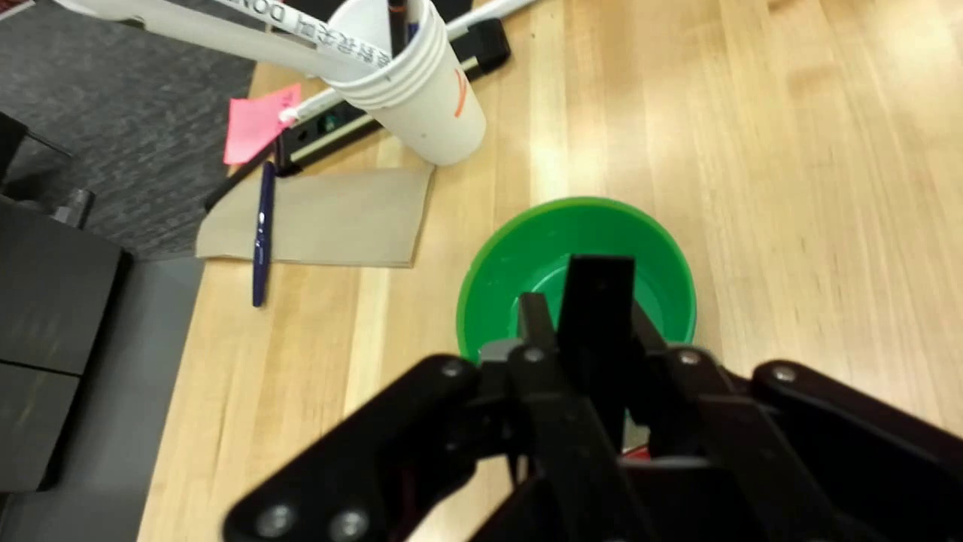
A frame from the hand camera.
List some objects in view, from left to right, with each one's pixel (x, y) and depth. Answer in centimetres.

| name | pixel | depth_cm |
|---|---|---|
| gray cabinet | [58, 281] | 246.3 |
| pink sticky note | [252, 123] | 54.9 |
| blue pen | [262, 255] | 46.2 |
| brown paper napkin | [369, 217] | 43.3 |
| white paper cup | [423, 96] | 34.5 |
| green bowl | [531, 252] | 31.8 |

